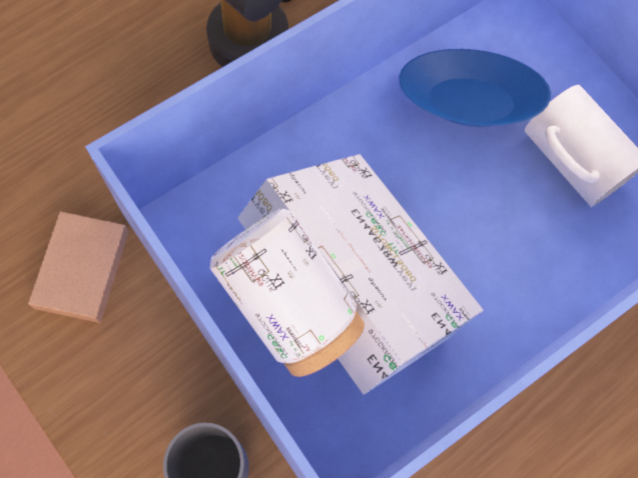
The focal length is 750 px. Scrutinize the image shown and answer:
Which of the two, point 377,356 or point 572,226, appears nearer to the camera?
point 377,356

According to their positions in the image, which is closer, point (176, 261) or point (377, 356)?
point (377, 356)

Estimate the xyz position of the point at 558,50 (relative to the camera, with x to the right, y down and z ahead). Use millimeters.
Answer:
(298, -235, 938)

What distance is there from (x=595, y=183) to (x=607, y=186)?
13mm

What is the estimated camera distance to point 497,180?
0.876m

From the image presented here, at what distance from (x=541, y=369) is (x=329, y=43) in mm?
396

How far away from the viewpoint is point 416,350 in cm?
68.0

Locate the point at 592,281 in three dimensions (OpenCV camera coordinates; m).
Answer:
(0.304, 0.047, 0.841)

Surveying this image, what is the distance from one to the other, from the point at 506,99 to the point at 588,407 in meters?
0.354

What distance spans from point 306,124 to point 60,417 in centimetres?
42.4

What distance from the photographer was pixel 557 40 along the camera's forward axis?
943 mm

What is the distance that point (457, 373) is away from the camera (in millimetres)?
800

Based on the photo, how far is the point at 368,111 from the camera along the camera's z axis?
898 millimetres

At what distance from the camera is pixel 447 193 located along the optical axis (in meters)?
0.868

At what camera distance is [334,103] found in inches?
35.41

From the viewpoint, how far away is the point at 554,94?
917 millimetres
